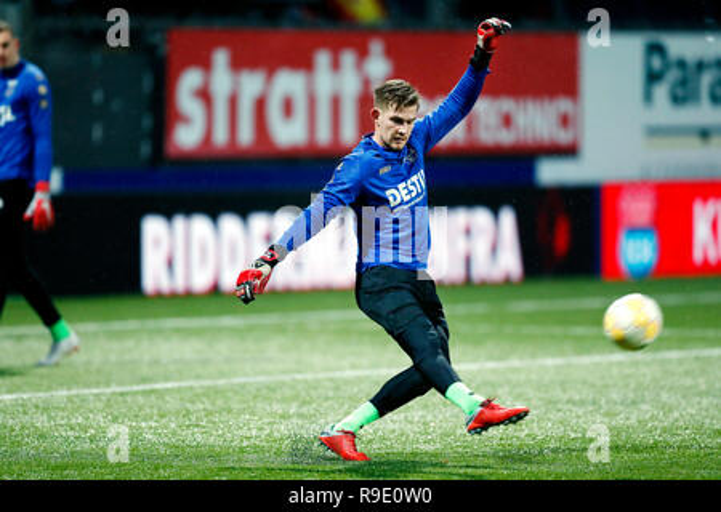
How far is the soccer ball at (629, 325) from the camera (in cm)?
821.1
